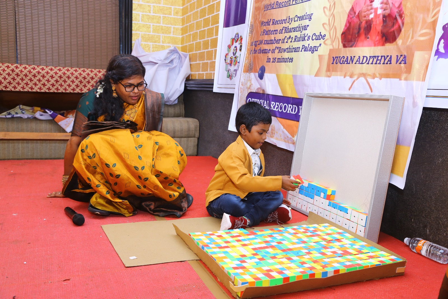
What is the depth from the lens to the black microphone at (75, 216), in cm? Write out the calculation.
Edge pixels: (64, 210), (84, 222)
Real span across the view ~ 11.4 cm
Apparent span = sqrt((84 - 64)**2 + (222 - 210)**2) = 23 px
Focal length ~ 370 px
Distance from the camera = focal length * real span / apparent span = 370 * 11.4 / 23 = 183.4 cm
